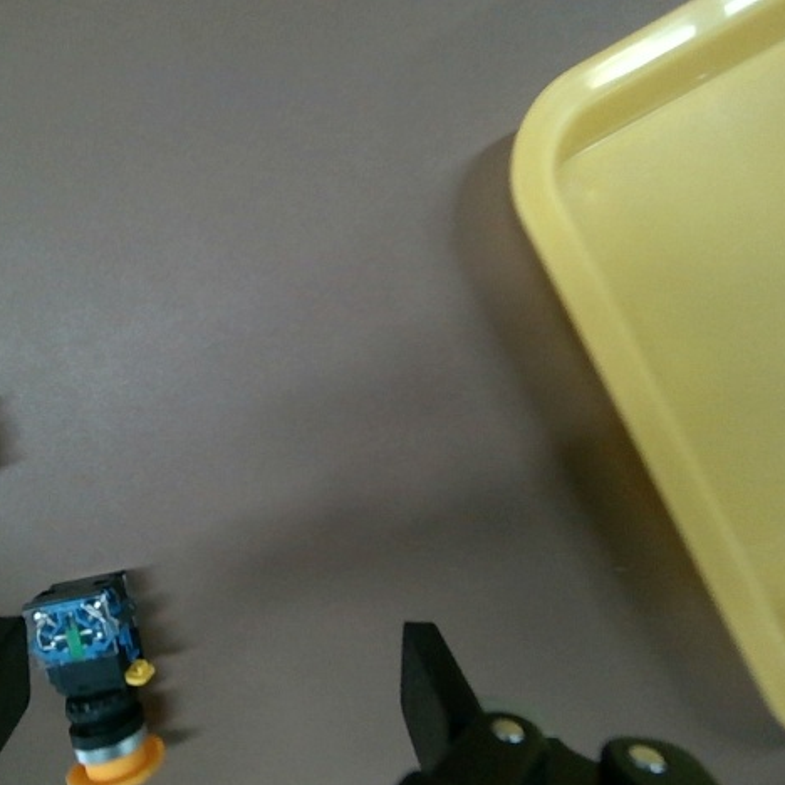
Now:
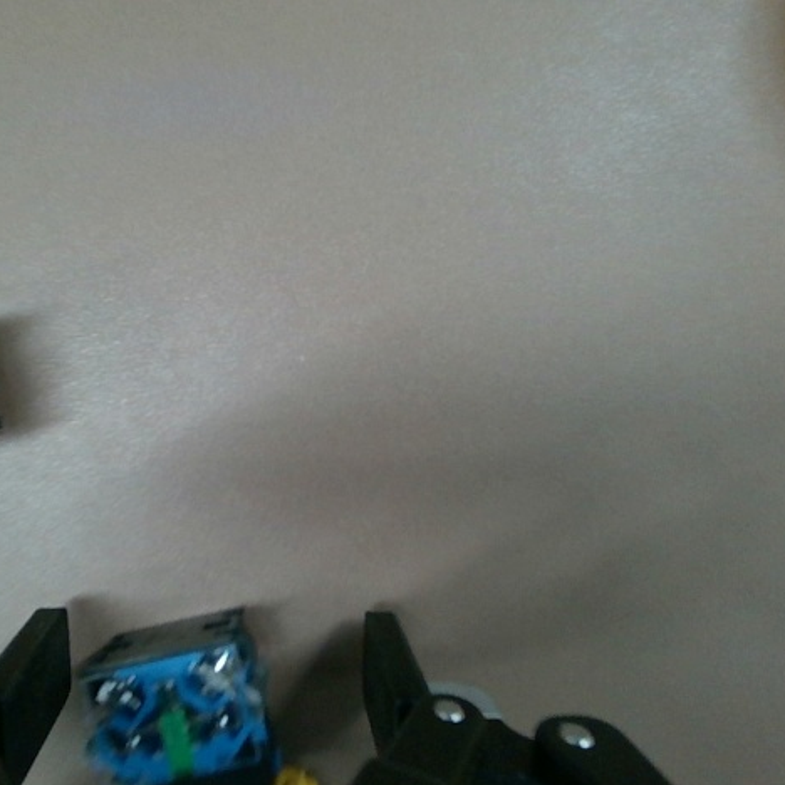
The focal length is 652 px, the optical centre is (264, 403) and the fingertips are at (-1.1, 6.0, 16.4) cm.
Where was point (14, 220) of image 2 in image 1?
out of view
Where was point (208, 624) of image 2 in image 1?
[97, 581]
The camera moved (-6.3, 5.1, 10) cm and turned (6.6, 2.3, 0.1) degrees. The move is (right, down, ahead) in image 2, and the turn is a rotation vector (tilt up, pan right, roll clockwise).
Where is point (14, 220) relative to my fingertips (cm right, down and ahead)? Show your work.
In image 1: out of view, so can't triangulate
Depth ≈ 16.2 cm
Right of the camera = (x − centre x) × depth ÷ focal length = (14 − 264) × 16.2 ÷ 652 = -6.2 cm
Down from the camera = (y − centre y) × depth ÷ focal length = (220 − 403) × 16.2 ÷ 652 = -4.5 cm
From the fingertips = (right, down, depth) − fingertips = (-6.2, -4.5, 16.2) − (-1.1, 6.0, 16.4) = (-5.1, -10.5, -0.2) cm
Between the fingers? no
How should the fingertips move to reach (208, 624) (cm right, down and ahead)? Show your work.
In image 1: (97, 581)
Lens distortion: small
With the camera's turn undone = (97, 581) rotated by (-6.6, -2.3, -0.1) degrees = (62, 668)
Disparity in x = 62 − 208 = -146 px
Pixels from centre = 62 − 264 = -202 px
Depth = (focal length × move right − pixels from centre × move ahead) ÷ disparity = (652 × (-6.3) − (-202) × 10) ÷ (-146) = (-4107.6 − (-2020)) ÷ (-146) = -2087.6 ÷ (-146) = 14.3 cm
Right of the camera = (x − centre x) × depth ÷ focal length = (208 − 264) × 14.3 ÷ 652 = -1.2 cm
Down from the camera = (y − centre y) × depth ÷ focal length = (624 − 403) × 14.3 ÷ 652 = 4.8 cm
From the fingertips = (right, down, depth) − fingertips = (-1.2, 4.8, 14.3) − (-1.1, 6.0, 16.4) = (-0.1, -1.2, -2.1) cm
Between the fingers? maybe
